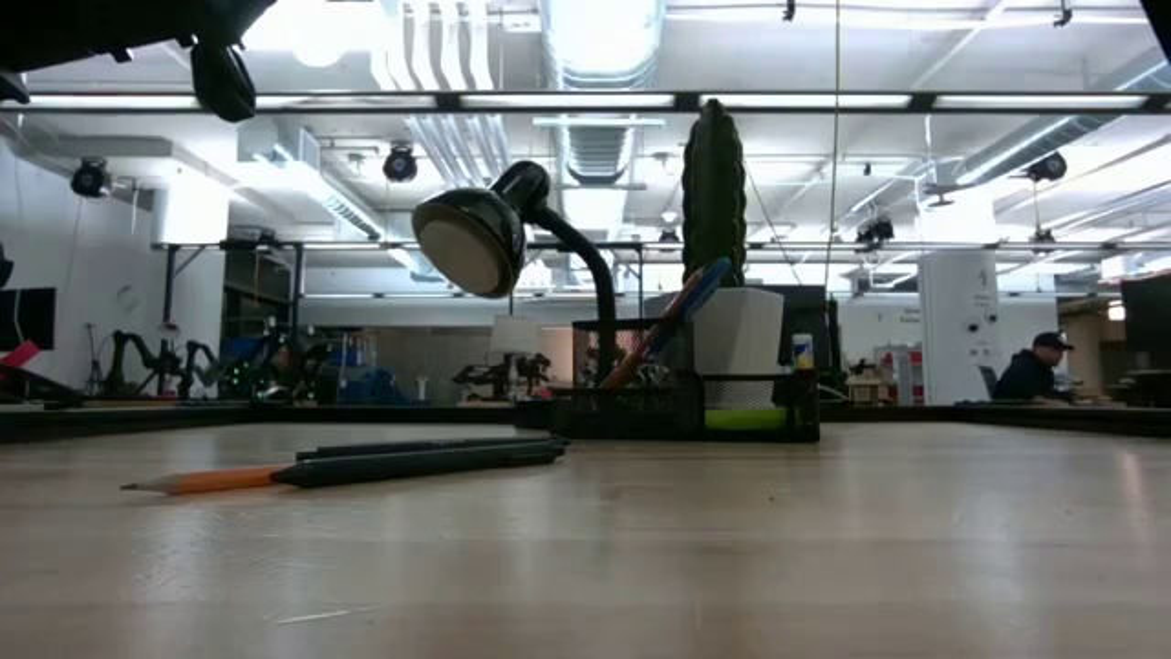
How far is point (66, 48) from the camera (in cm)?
39.8
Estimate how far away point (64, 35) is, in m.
0.391
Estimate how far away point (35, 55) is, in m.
0.394
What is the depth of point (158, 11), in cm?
40.2
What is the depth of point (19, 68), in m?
0.400
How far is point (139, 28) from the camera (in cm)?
40.6
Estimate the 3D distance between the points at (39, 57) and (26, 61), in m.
0.008
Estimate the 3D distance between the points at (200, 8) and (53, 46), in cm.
9.3
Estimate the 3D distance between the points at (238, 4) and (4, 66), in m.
0.148
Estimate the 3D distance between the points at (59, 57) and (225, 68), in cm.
10.3
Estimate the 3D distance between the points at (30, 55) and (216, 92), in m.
0.108
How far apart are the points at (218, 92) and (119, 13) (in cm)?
8.0
